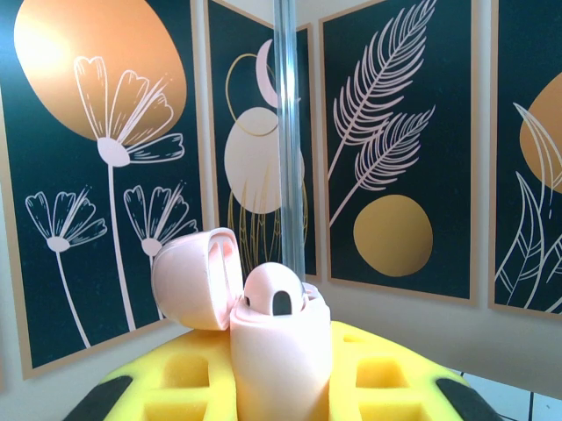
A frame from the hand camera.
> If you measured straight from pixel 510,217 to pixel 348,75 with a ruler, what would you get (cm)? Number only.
44.2
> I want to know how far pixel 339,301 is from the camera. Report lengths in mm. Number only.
851
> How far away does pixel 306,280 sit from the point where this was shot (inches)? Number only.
35.8
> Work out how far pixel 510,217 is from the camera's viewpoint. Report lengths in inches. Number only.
24.3
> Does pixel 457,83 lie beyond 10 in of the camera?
Yes.
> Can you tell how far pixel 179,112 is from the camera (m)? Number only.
0.643
